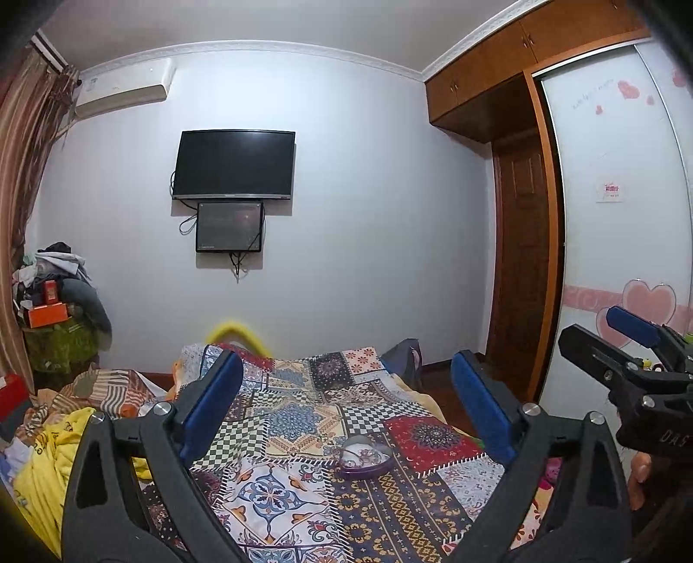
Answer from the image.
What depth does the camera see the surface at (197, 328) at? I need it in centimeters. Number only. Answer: 143.1
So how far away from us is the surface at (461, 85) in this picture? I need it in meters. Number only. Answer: 1.387
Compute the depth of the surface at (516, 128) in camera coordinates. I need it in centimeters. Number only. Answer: 155.3
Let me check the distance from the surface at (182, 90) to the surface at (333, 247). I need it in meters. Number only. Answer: 1.573
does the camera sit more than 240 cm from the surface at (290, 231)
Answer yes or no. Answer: No
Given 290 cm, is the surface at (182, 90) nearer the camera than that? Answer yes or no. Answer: Yes
